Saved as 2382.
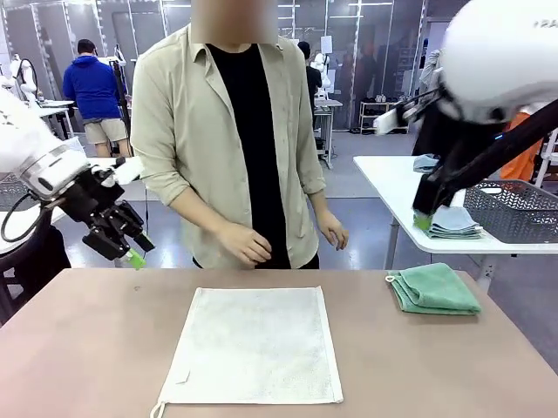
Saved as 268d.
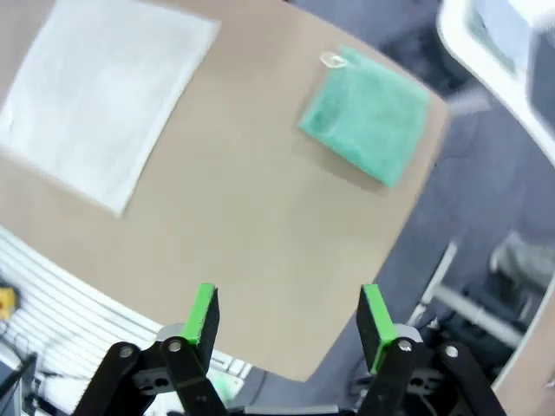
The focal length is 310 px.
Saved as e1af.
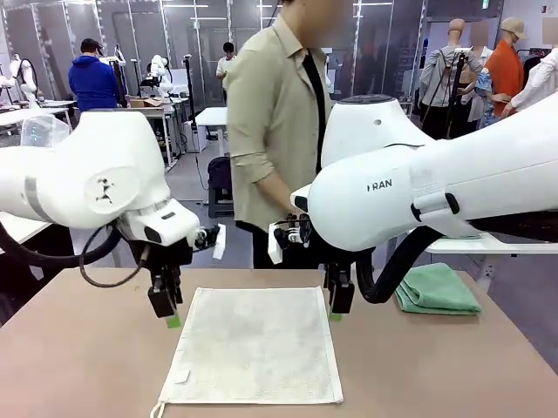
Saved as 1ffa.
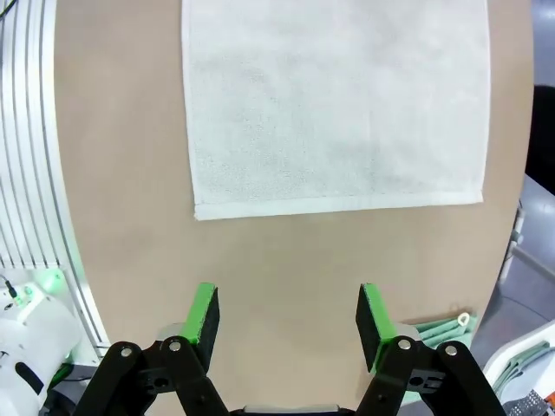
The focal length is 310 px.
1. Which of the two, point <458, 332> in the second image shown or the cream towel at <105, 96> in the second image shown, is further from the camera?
point <458, 332> in the second image shown
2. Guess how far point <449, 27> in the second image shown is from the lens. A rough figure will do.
roughly 507 mm
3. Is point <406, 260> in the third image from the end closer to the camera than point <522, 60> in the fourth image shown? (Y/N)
N
